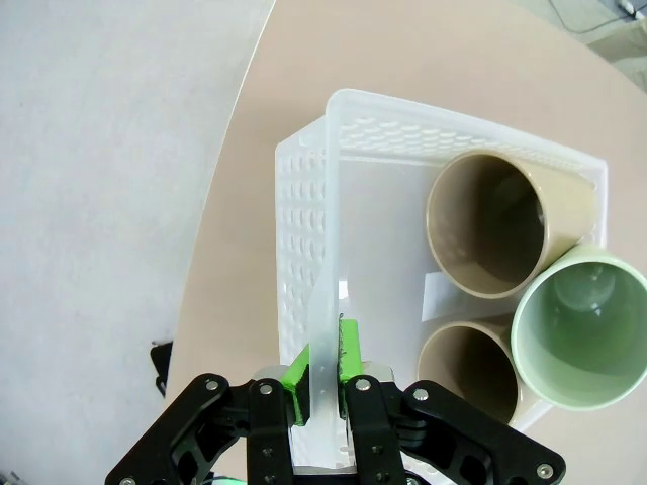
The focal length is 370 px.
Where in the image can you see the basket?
(334,203)

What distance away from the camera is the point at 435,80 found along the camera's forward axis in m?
0.293

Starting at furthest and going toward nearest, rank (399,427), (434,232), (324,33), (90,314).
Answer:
(90,314)
(324,33)
(434,232)
(399,427)

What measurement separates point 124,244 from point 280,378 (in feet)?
4.139

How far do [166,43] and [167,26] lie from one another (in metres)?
0.072

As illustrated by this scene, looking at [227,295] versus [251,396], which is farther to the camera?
[227,295]

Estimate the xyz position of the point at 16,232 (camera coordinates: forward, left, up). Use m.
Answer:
(1.163, 1.294, 0.062)

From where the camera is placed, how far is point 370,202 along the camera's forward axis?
0.719ft

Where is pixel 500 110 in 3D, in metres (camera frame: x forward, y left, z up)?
(0.297, -0.165, 0.127)

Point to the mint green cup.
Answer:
(581, 328)

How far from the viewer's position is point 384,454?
0.266 feet

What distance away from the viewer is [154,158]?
1.131 meters

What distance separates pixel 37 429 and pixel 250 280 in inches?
78.13

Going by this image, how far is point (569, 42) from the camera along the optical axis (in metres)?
0.284

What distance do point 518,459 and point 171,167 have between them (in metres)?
1.244

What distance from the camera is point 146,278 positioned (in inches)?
47.15

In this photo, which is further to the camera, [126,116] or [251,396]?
[126,116]

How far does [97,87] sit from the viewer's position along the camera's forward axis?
108.3 cm

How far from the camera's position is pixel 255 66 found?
0.291 metres
